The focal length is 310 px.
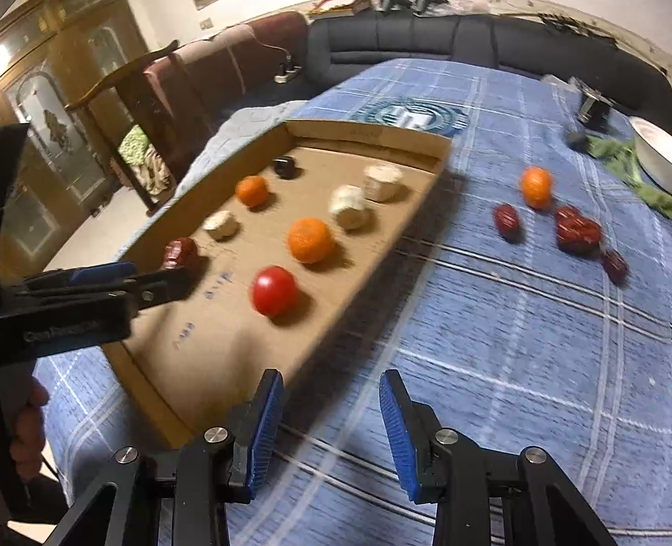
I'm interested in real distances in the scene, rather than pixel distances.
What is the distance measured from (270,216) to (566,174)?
30.0cm

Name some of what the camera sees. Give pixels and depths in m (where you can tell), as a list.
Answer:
- table (530, 340): 0.154 m
- white bowl (670, 165)

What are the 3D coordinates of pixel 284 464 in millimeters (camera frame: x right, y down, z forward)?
(-27, 99, 136)

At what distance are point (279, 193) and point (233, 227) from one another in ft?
0.19

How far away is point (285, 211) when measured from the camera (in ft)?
0.85

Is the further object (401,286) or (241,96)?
(241,96)

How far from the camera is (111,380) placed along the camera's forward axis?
0.18 metres

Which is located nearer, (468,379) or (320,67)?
(468,379)

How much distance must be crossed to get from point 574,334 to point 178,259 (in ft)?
0.94

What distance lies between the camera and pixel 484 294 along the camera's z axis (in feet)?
0.59

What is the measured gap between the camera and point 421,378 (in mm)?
155

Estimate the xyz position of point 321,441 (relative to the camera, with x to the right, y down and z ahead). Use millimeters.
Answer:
(-7, 87, 142)

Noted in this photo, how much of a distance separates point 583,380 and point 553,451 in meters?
0.05

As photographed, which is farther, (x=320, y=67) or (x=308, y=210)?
(x=320, y=67)

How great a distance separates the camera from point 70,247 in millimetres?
1979

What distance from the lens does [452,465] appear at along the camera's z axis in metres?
0.06

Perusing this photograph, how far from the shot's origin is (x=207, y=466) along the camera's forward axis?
5.9cm

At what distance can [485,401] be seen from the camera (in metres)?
0.14
